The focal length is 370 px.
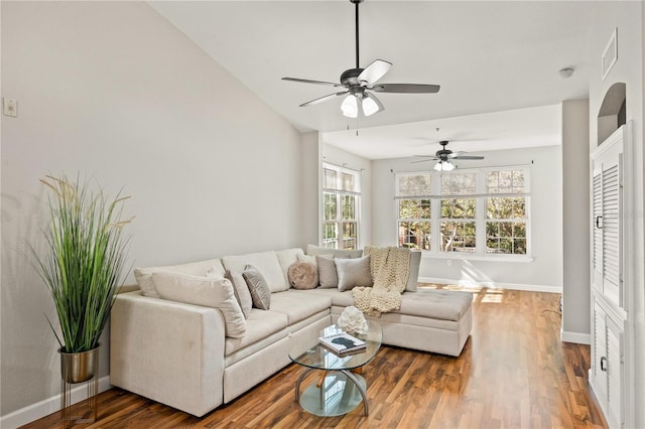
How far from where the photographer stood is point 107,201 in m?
2.98

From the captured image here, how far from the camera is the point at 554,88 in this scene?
149 inches

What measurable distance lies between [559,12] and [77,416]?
4510 millimetres

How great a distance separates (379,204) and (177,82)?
5.27m

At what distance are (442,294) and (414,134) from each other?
278 cm

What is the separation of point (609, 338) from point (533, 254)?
4.70 meters

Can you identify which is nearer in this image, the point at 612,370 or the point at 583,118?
the point at 612,370

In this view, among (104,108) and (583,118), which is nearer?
(104,108)

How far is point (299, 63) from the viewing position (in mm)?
3838

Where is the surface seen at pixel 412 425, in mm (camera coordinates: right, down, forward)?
(570, 1334, 2340)

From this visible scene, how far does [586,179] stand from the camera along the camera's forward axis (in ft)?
12.9

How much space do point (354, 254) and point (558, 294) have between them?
13.2ft

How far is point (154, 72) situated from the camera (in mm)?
3385

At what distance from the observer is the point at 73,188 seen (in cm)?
262

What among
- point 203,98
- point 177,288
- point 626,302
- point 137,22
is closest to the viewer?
point 626,302

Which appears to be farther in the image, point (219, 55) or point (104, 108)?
point (219, 55)

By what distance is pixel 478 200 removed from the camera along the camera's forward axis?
23.5 ft

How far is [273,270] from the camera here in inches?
169

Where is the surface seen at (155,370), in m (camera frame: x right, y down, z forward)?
(-1.17, 1.09, 2.60)

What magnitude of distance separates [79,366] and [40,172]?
1332 mm

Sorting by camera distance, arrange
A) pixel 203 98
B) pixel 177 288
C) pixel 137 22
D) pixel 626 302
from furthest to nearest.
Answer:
1. pixel 203 98
2. pixel 137 22
3. pixel 177 288
4. pixel 626 302

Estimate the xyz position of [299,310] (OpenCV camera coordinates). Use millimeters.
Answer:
(-213, 904, 3477)

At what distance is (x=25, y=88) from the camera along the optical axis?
2488mm
